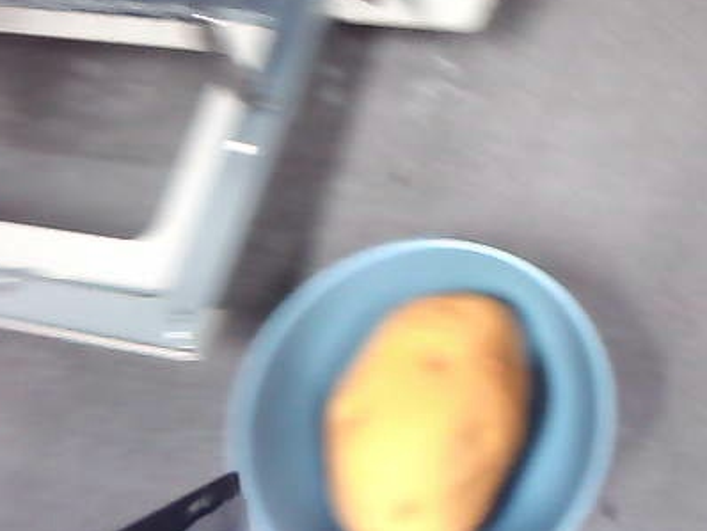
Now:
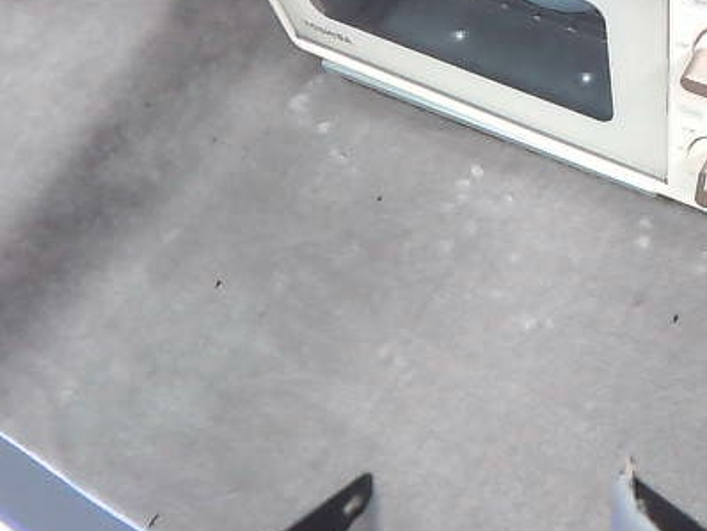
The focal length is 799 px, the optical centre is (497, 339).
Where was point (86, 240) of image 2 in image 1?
out of view
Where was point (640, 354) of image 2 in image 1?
[371, 240]
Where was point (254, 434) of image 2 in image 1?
out of view
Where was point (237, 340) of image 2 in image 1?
out of view
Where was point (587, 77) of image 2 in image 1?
out of view
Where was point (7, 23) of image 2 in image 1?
out of view
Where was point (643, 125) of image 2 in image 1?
out of view
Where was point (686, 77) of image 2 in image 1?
out of view
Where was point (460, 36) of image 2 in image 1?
out of view
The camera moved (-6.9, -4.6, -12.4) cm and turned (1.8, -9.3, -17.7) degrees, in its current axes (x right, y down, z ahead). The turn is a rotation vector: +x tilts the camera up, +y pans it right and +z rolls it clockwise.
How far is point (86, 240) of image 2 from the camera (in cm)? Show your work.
Same point in image 1: out of view, so can't triangulate
Estimated depth ≈ 58.4 cm
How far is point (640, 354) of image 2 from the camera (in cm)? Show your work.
Same point in image 1: (371, 240)
Lens distortion: small
Corrected for the turn = (371, 240) rotated by (-1.8, 9.3, 17.7) degrees = (532, 252)
Disparity in x = 532 - 640 = -108 px
Pixels from centre = 532 - 497 = 35 px
Depth = (focal length · move right - pixels from centre · move ahead) / disparity = (799 · (-6.9) - 35 · (-12.4)) / (-108) = (-5513.1 - (-434)) / (-108) = -5079.1 / (-108) = 47.0 cm
